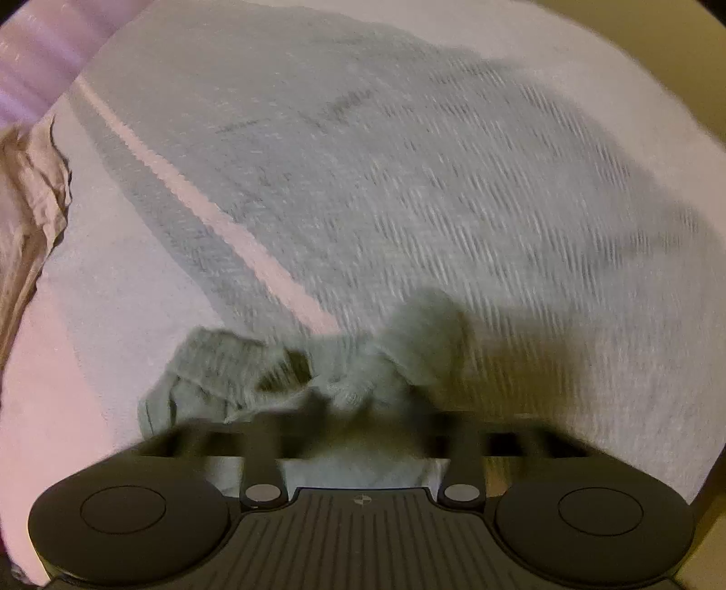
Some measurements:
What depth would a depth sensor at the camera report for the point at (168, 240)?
Around 24.7 cm
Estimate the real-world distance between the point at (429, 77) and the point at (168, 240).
Around 25.9 cm
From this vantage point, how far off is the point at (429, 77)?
Around 22.7 cm
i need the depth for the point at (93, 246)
Around 27.5 cm
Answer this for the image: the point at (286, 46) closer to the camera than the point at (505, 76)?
Nope
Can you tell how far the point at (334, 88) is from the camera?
Around 24.0 cm
